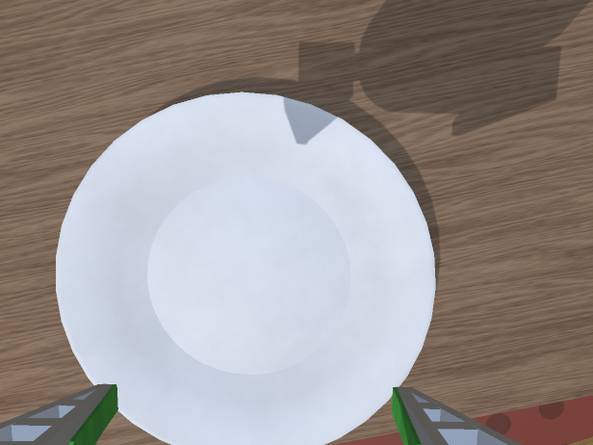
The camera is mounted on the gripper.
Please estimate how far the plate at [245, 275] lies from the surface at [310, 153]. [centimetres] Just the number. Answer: 9.0
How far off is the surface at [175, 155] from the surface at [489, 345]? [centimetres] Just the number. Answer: 24.3
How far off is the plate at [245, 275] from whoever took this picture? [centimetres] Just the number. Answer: 30.6
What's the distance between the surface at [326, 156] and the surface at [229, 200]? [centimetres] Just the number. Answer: 6.8
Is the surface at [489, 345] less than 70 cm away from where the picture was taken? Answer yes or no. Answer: yes
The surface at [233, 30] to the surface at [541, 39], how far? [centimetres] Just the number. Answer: 19.0
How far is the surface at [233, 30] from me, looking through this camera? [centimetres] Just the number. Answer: 28.7
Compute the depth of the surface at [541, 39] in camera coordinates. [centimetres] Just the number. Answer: 28.8
